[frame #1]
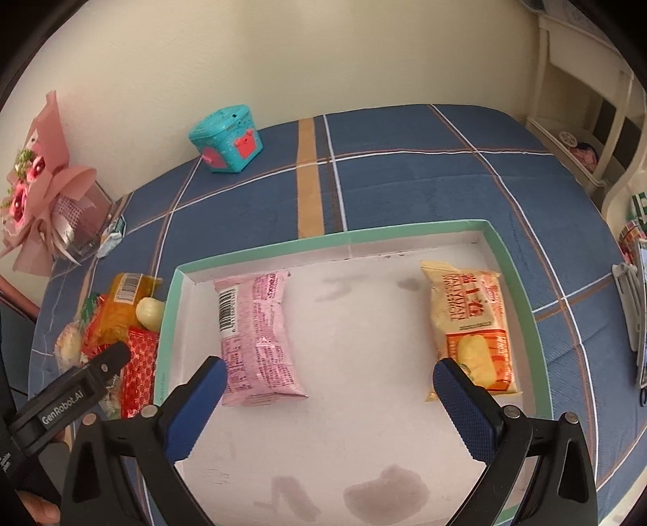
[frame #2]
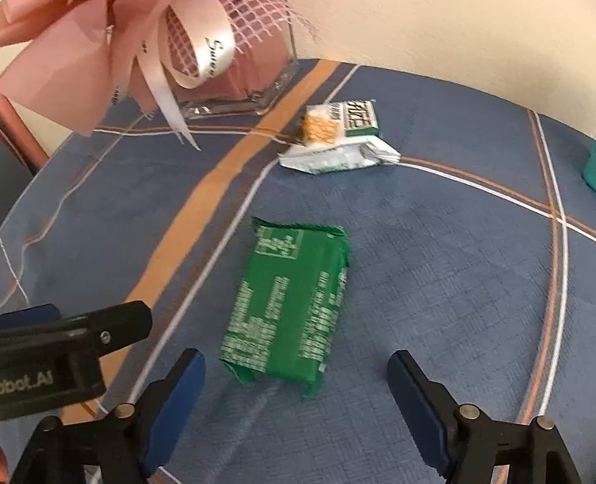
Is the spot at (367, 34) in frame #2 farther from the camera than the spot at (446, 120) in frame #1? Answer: no
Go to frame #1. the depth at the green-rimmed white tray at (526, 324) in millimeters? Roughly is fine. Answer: around 139 mm
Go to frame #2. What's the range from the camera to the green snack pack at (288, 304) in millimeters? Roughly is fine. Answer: around 118 mm
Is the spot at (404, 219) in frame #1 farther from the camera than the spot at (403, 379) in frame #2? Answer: yes
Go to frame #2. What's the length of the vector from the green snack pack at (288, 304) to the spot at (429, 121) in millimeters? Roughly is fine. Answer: around 185 mm
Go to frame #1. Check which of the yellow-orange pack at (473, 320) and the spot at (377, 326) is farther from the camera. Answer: the spot at (377, 326)
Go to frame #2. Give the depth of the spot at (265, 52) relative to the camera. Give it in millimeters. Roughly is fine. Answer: around 220 mm
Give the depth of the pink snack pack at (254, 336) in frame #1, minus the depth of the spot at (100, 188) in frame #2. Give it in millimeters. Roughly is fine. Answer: -81 mm
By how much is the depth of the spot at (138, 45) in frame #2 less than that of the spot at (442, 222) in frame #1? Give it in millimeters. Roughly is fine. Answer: 53 mm
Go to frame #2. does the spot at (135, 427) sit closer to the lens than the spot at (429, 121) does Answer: yes
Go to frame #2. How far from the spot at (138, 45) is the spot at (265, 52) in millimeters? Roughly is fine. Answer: around 121 mm
